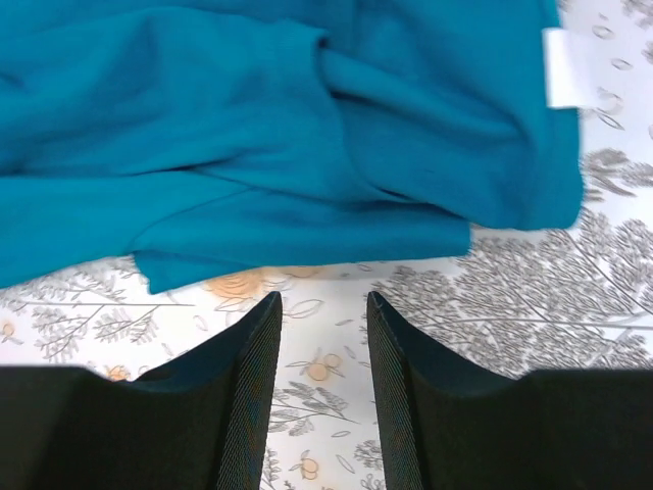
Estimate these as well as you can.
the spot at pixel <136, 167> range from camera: 206mm.
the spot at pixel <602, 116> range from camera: 170mm.
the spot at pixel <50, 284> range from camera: 256mm.
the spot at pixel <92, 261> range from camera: 246mm.
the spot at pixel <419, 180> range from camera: 159mm.
